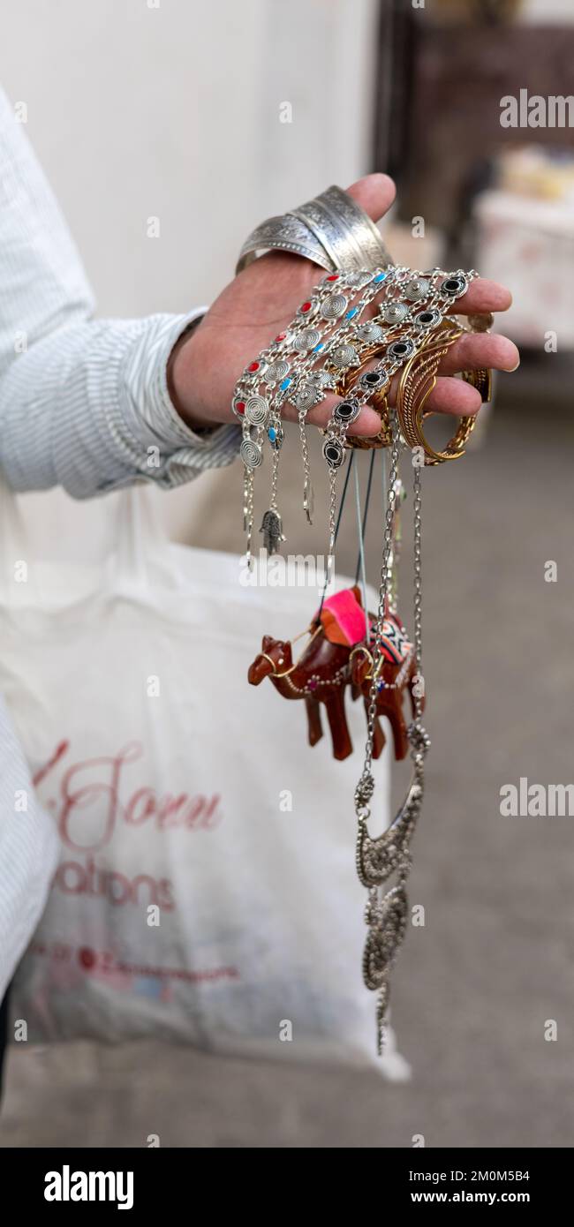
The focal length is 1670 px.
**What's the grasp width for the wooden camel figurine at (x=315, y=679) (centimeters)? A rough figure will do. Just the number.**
7

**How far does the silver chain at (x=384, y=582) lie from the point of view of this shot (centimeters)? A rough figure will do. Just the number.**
81

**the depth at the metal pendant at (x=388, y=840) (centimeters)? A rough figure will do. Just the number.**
90

